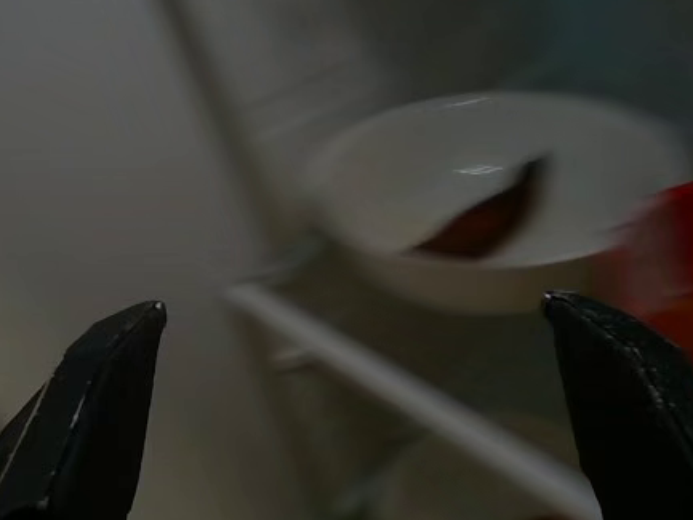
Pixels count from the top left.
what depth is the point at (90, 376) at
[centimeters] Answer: Close to 8.0 cm.
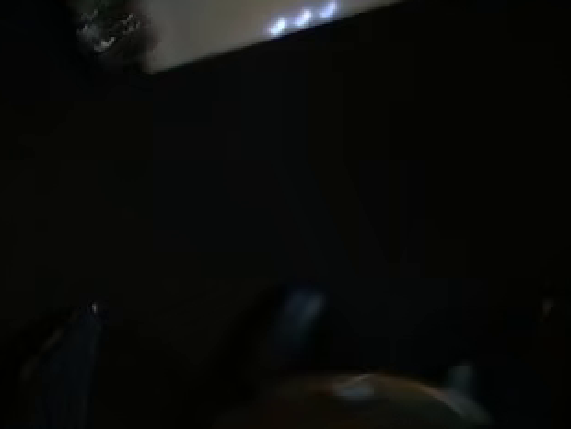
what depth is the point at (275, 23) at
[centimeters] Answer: Close to 59.7 cm.
